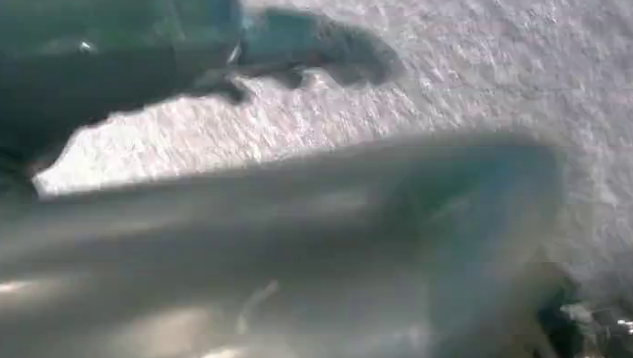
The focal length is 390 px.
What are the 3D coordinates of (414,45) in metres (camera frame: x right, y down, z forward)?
(0.146, -0.199, 0.579)

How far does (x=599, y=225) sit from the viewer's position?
1.553 feet

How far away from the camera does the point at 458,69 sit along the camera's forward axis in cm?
54.8

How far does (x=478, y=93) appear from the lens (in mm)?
537

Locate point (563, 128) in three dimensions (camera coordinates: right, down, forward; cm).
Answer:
(30.8, -6.3, 48.7)

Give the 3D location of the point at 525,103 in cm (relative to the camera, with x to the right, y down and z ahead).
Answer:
(27.2, -9.8, 50.8)

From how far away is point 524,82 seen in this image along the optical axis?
1.659 ft

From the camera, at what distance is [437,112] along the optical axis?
0.568m

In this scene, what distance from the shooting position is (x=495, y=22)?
51.8cm

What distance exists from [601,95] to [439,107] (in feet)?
0.627

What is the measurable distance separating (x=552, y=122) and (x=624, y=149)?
0.080 m

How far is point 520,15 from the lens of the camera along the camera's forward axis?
501mm

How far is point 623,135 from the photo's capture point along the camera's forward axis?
1.497 feet

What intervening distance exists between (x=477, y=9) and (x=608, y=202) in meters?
0.296

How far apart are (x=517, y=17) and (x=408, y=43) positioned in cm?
14.6

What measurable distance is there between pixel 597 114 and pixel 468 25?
19.6 centimetres

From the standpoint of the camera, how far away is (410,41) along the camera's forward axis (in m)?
0.581
